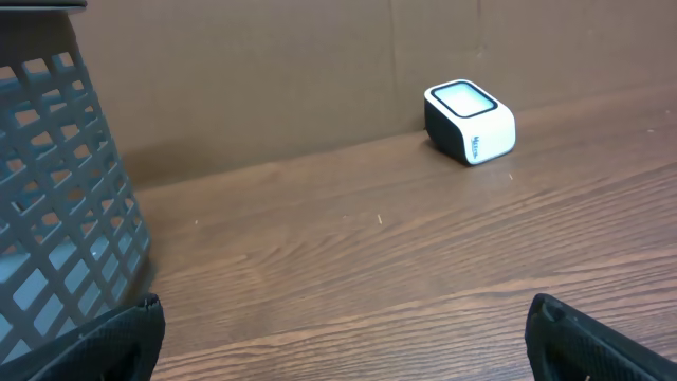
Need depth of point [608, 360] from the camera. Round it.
about 6 cm
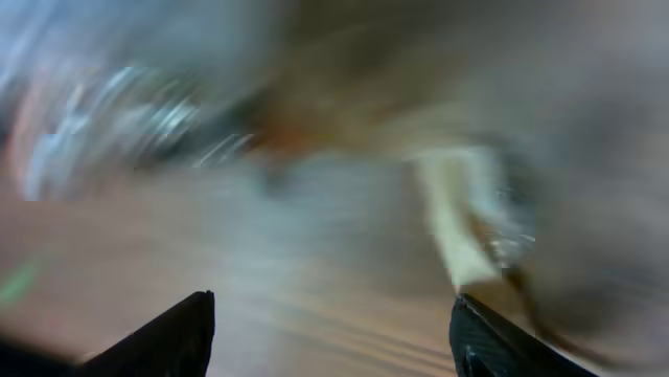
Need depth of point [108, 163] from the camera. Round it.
about 11 cm
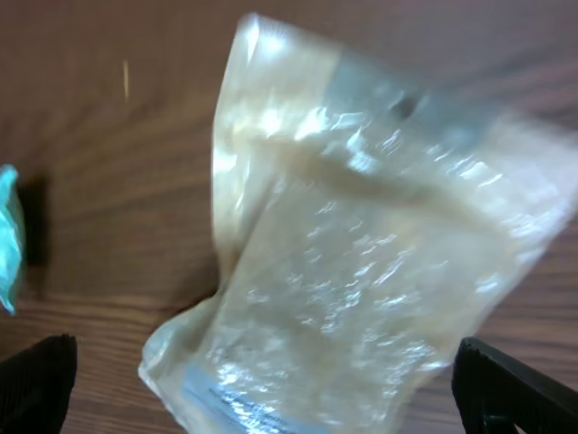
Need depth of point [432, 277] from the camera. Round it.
about 19 cm
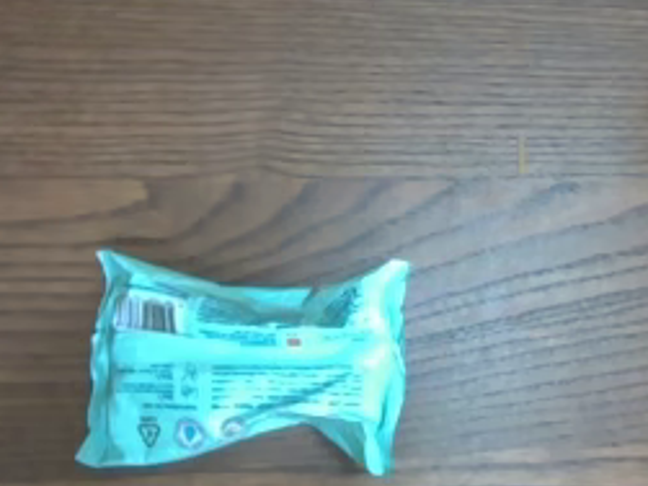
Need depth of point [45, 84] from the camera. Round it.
about 38 cm
